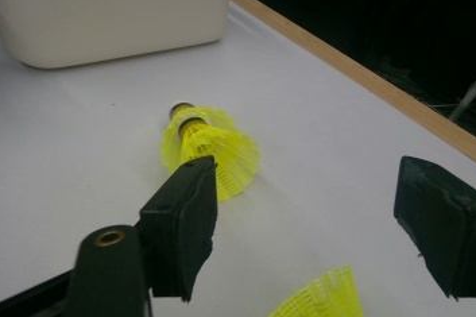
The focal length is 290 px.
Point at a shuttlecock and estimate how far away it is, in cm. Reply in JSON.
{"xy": [202, 134], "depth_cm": 21.6}
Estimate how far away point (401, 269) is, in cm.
23.2
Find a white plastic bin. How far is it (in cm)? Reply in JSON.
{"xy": [60, 30], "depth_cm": 27.4}
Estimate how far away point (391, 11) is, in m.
1.300
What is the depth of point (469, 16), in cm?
128.2
